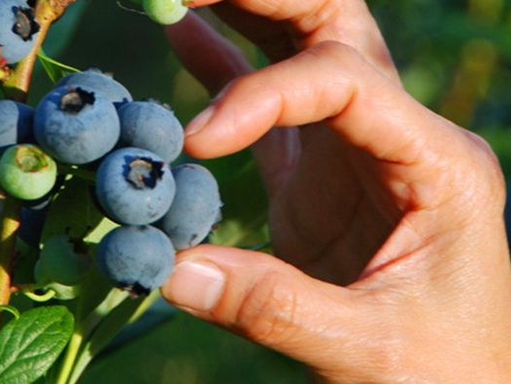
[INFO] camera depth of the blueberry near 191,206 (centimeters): 31
